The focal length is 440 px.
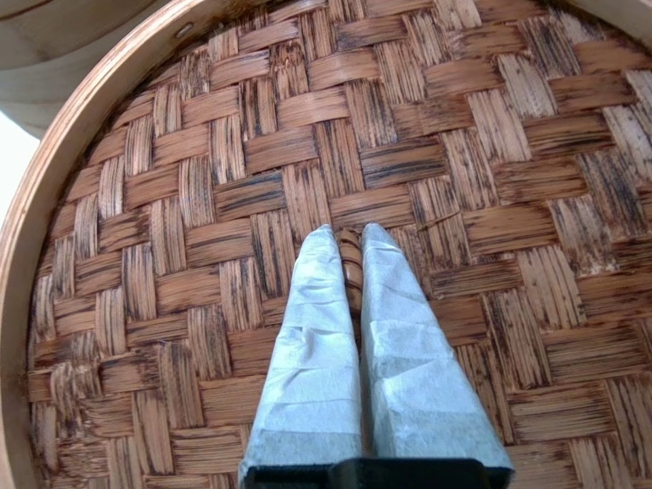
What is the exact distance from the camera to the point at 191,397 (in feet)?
0.505

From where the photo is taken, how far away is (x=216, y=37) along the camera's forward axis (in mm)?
198

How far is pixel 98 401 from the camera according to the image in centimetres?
16.0

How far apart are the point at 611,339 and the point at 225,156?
0.490ft

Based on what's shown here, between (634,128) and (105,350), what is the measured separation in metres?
0.207

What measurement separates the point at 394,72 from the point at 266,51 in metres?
0.057

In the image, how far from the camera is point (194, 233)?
0.172m

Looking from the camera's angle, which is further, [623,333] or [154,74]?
[154,74]

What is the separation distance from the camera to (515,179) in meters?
0.153

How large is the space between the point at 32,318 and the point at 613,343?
0.213 m

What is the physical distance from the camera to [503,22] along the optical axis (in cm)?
17.3

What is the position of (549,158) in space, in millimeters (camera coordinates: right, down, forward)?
(77, -30, 153)

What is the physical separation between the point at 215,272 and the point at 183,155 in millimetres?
54

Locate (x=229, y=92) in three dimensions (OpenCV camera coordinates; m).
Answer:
(-0.041, -0.065, 0.188)

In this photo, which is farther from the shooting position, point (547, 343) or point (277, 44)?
point (277, 44)

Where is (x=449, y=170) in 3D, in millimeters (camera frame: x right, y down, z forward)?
(44, -26, 158)

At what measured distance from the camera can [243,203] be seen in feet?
0.562

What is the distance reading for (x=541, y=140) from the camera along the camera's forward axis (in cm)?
15.6

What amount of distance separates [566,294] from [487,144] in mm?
58

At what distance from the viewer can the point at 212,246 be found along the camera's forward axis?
0.556 ft
